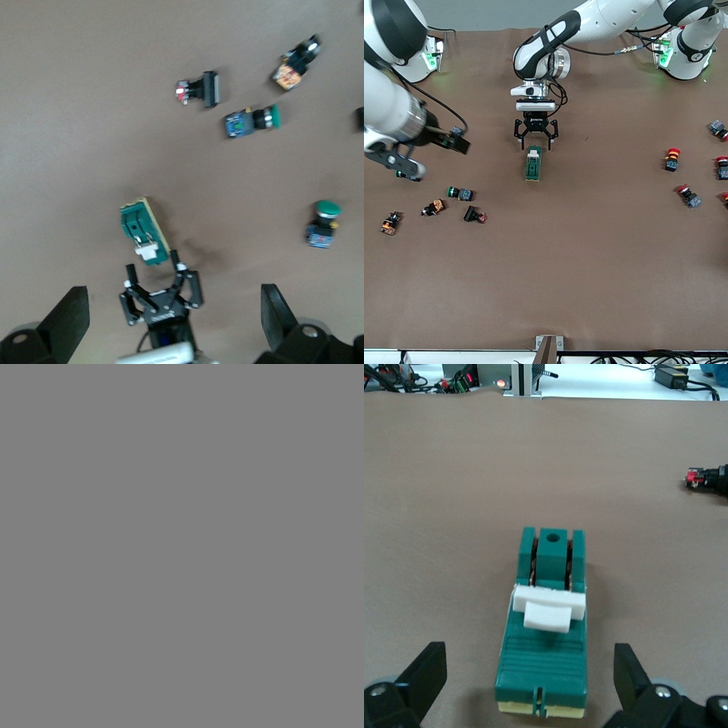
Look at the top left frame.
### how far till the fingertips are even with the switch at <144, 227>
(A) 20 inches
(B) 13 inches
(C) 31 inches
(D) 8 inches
B

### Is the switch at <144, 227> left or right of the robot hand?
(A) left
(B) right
A

